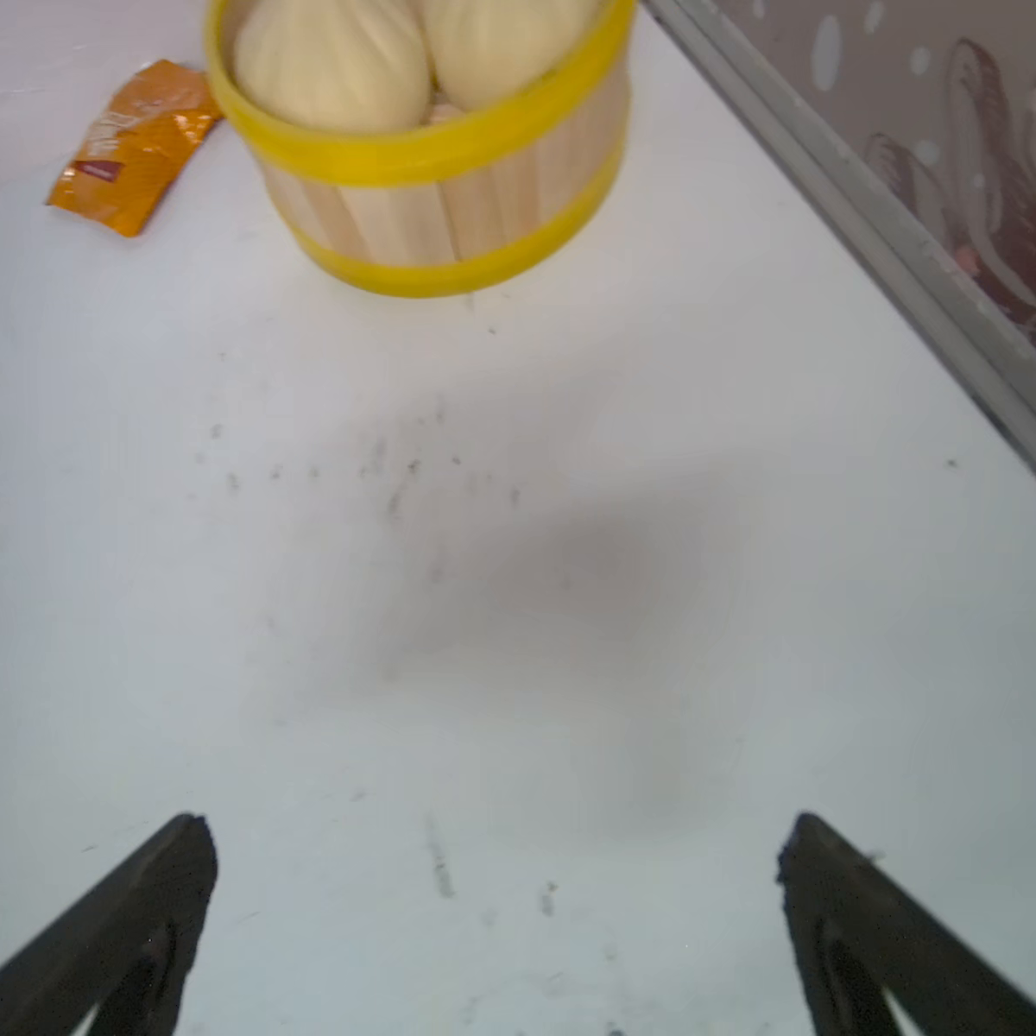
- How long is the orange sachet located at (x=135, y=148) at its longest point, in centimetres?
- Probably 9.8 centimetres.
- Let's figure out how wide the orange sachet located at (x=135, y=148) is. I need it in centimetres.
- Just about 5.1 centimetres.
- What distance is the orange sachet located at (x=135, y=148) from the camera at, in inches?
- It's 11.2 inches away.
